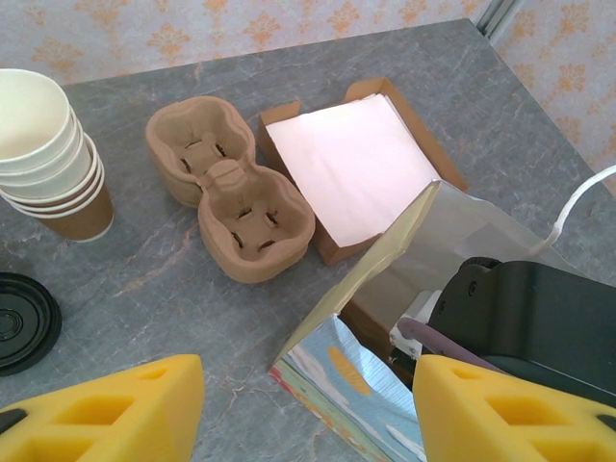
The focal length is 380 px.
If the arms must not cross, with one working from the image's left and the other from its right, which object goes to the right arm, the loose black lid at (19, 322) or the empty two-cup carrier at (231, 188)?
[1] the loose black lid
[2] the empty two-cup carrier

2

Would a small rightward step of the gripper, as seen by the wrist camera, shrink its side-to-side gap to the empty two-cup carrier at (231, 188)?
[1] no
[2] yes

1

